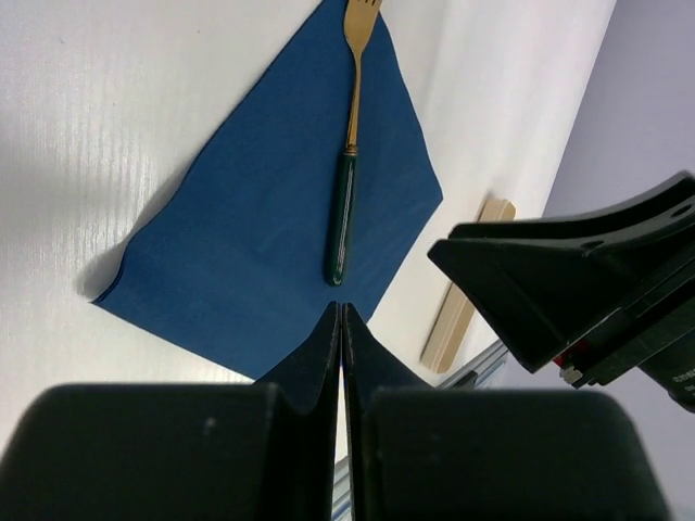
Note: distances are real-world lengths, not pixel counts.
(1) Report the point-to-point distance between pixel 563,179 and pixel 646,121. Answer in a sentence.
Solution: Measured in 3D, the distance from pixel 563,179 to pixel 646,121 is 0.143 m.
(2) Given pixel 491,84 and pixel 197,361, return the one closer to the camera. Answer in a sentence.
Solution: Weighing pixel 491,84 against pixel 197,361 for camera distance, the nearer is pixel 197,361.
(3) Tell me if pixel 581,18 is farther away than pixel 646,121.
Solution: nope
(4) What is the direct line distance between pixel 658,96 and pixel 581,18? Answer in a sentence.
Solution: The vector from pixel 658,96 to pixel 581,18 has a length of 0.247 m.
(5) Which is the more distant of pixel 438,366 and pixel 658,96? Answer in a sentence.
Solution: Of pixel 438,366 and pixel 658,96, the camera is farther from pixel 658,96.
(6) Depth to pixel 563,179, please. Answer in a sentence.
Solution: Pixel 563,179 has a depth from the camera of 0.729 m.
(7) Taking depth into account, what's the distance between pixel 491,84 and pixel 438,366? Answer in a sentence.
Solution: The estimated distance from pixel 438,366 to pixel 491,84 is 0.288 m.
